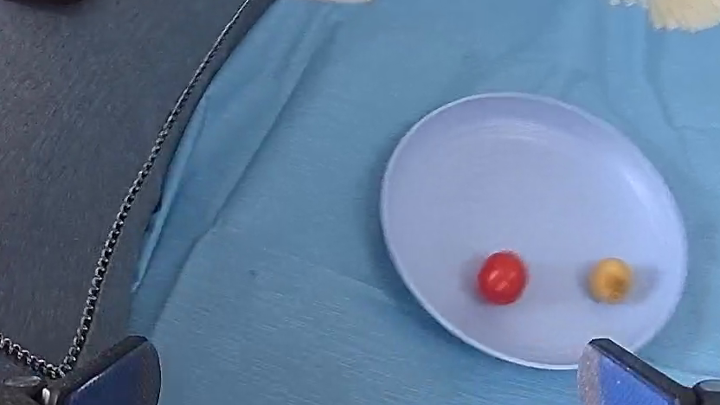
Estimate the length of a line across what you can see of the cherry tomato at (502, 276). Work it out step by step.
Real size ≈ 3.0 cm
Edges: (490, 302), (514, 254)
Size in the image = sqrt((514 - 490)^2 + (302 - 254)^2) = 54 px
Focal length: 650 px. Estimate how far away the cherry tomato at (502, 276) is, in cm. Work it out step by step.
Distance from the camera = focal length * real size / size in the image = 650 * 3.0 / 54 = 36.1 cm
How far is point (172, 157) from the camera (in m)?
0.390
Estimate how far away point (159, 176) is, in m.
0.373
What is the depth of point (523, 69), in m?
0.474
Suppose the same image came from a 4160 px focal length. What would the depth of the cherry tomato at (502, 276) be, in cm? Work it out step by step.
Distance from the camera = focal length * real size / size in the image = 4160 * 3.0 / 54 = 231.1 cm
